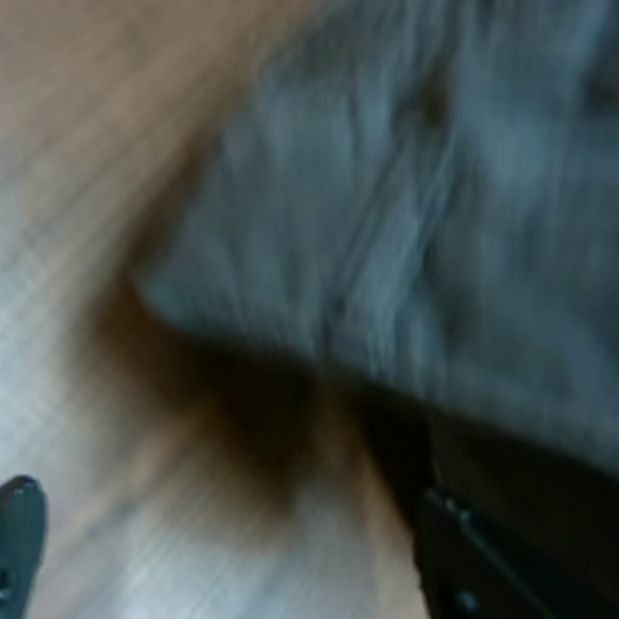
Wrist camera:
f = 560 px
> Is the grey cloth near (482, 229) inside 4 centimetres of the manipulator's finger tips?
No
